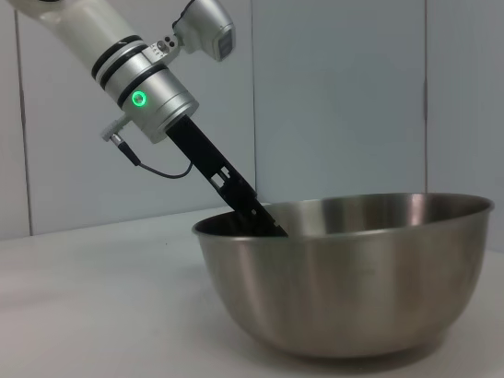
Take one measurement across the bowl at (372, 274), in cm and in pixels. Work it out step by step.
True size ≈ 17.7 cm
Opposite edges: (217, 290), (481, 264)
Size in the image = √((481 - 217)² + (290 - 264)²) = 265 px
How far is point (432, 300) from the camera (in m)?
0.346
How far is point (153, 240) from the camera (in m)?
0.761
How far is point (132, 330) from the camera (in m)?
0.451
